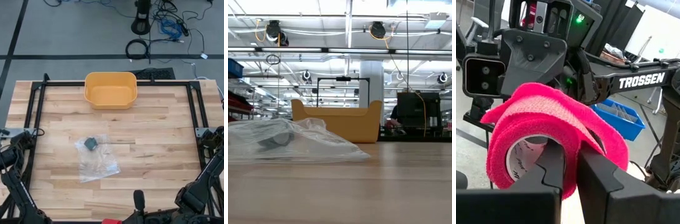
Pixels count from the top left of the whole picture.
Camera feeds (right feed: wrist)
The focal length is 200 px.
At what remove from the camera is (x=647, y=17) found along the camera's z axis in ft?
13.570

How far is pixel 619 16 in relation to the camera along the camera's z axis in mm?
3739

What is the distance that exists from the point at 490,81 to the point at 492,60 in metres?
0.025

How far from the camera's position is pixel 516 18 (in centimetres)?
18.9

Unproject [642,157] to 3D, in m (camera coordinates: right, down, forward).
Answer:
(0.953, 0.589, 2.715)

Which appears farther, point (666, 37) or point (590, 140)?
point (666, 37)

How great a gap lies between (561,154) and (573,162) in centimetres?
1.1

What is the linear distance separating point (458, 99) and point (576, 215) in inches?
81.70

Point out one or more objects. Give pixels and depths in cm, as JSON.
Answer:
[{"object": "pink bandage roll", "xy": [537, 118], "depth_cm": 8.4}]

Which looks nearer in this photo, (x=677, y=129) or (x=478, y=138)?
(x=677, y=129)

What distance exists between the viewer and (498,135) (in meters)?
0.087

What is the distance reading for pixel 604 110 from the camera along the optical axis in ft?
6.922

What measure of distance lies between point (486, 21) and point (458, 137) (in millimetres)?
1627

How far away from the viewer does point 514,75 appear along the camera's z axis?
148mm

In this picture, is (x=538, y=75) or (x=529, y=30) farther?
(x=529, y=30)

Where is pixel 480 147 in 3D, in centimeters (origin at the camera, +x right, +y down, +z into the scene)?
(-75.8, 30.5, 169.3)

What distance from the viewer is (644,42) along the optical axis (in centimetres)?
429.7

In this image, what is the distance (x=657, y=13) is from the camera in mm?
4103
